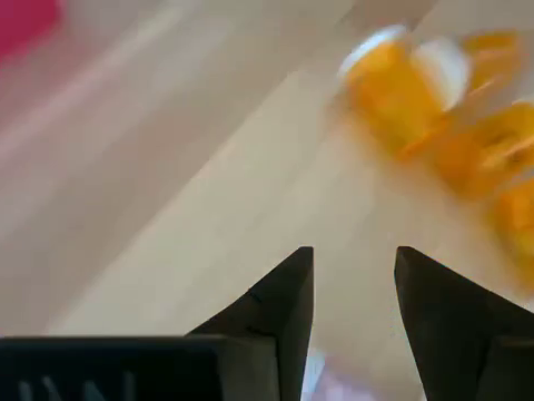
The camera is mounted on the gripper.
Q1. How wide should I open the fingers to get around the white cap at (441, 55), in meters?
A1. Around 0.023 m across.

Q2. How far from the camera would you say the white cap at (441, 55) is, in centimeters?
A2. The depth is 20.0 cm.

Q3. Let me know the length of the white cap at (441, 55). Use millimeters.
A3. I'd put the white cap at (441, 55) at 37 mm.

